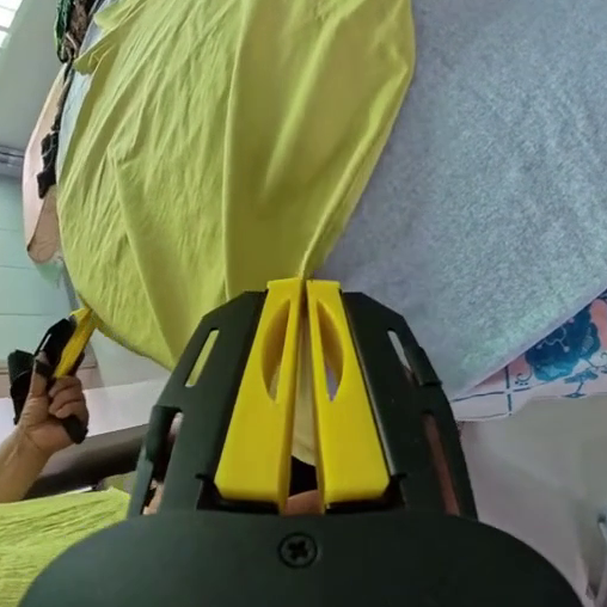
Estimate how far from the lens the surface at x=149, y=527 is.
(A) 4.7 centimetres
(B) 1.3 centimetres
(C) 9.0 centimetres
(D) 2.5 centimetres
A
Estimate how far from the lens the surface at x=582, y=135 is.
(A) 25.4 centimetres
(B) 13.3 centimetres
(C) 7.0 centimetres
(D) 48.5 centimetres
B
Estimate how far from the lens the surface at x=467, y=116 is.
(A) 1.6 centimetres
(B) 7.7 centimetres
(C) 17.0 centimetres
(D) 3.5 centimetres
C
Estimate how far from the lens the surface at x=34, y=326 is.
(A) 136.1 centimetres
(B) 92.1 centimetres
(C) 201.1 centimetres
C
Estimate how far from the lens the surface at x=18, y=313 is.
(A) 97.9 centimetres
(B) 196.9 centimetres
B
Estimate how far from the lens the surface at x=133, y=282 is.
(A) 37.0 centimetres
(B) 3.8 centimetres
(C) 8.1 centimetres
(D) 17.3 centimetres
A
